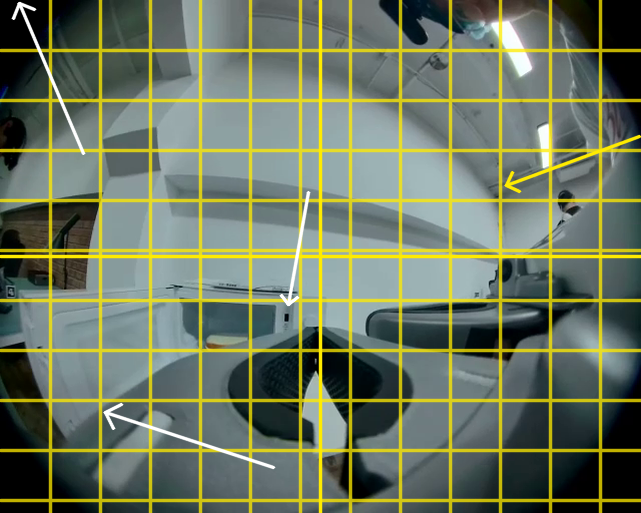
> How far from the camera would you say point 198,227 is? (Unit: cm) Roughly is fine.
It's about 65 cm away.
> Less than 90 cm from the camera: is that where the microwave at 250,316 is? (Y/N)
Y.
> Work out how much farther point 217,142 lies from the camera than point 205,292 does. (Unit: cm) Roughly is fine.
22 cm, approximately.
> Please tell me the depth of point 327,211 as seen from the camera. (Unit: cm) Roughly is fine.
The depth is 89 cm.
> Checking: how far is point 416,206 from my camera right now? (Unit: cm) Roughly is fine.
Somewhere near 94 cm.
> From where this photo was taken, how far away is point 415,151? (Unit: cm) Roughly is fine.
108 cm or so.
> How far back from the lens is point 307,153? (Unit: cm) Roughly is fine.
That's 72 cm.
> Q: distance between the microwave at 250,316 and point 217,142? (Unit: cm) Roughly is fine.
Best guess: 87 cm.
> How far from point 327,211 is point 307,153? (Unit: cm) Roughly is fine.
Roughly 35 cm in a straight line.
